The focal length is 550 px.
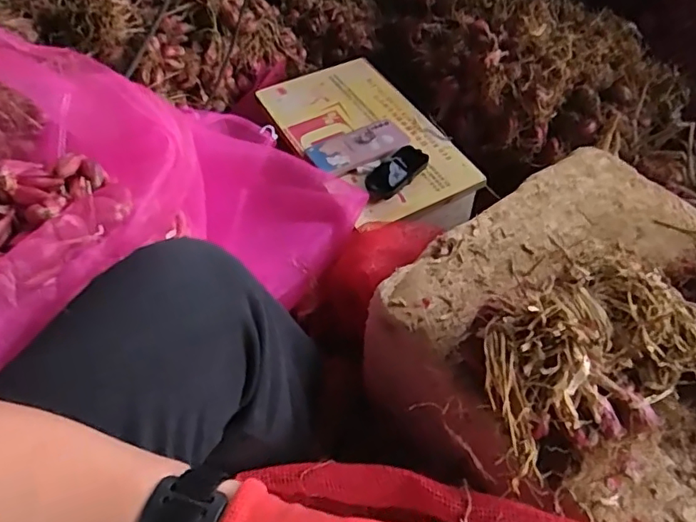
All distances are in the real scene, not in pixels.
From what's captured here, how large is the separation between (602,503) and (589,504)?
1.2cm

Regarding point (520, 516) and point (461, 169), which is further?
point (461, 169)

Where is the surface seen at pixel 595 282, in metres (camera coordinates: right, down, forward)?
(0.214, 0.019, 0.471)

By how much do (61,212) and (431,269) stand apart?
0.369 meters

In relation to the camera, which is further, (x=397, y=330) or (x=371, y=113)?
(x=371, y=113)

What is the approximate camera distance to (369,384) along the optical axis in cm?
71.1

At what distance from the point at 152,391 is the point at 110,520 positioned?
9.4 cm

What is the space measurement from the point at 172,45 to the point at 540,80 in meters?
0.653

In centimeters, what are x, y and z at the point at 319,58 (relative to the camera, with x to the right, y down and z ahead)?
(-6.0, -42.8, 115.3)

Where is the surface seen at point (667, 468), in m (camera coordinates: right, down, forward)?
(0.278, 0.181, 0.475)

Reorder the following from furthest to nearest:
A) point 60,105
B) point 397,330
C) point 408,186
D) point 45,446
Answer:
point 408,186
point 397,330
point 60,105
point 45,446

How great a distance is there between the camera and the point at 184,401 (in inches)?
14.60

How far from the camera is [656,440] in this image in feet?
1.603

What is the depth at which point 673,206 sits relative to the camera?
25.74 inches

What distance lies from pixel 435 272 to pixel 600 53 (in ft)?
2.376

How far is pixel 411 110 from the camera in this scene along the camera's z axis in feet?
3.177

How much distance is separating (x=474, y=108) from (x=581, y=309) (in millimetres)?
598

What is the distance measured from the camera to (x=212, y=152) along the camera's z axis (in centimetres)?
81.3

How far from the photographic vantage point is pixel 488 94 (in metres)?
0.944

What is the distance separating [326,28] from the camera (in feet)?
3.760

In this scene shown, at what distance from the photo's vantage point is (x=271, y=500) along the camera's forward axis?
10.98 inches

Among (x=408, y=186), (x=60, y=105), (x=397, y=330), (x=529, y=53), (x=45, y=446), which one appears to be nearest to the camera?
(x=45, y=446)

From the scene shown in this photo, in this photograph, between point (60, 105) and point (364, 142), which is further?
point (364, 142)
